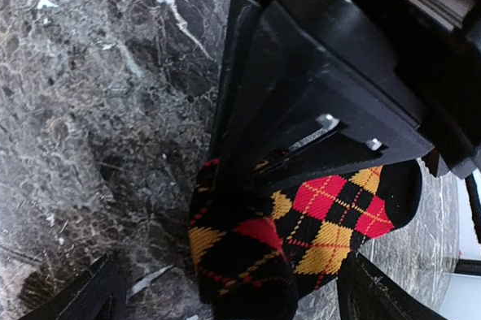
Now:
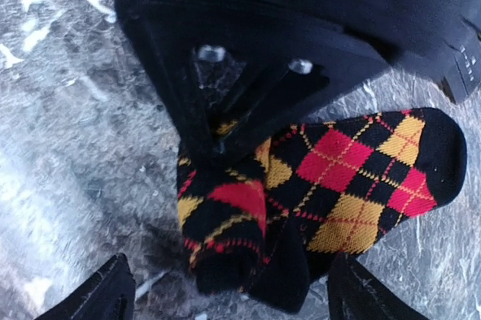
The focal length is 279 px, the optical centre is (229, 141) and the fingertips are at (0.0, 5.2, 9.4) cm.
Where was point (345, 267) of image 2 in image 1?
[356, 265]
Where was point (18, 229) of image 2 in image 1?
[4, 198]
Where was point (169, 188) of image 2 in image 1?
[187, 179]
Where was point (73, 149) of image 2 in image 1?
[95, 117]
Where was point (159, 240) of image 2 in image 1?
[167, 233]
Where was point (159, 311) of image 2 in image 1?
[153, 310]
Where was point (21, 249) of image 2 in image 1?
[3, 224]
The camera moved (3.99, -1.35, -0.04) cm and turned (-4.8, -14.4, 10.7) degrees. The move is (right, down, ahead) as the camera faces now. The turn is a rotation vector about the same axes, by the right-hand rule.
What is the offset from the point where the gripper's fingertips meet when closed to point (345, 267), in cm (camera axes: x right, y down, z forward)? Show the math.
Same point in image 1: (356, 265)
Lens distortion: too large to triangulate
Estimated depth: about 8.4 cm
Right of the camera: about 4.0 cm
Down from the camera: about 4.4 cm
From the fingertips = (right, down, depth) - fingertips = (4.0, 4.4, 8.4) - (0.0, 5.2, 9.4) = (4.0, -0.8, -1.0) cm
Would closing now pinch that exact spot? maybe
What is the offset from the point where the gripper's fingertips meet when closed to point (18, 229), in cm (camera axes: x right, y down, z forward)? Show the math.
Same point in image 1: (4, 198)
Lens distortion: too large to triangulate
Estimated depth: about 9.4 cm
Right of the camera: about -9.3 cm
Down from the camera: about 3.9 cm
From the fingertips = (right, down, depth) - fingertips = (-9.3, 3.9, 9.4) - (0.0, 5.2, 9.4) = (-9.3, -1.3, 0.0) cm
Would closing now pinch that exact spot? no
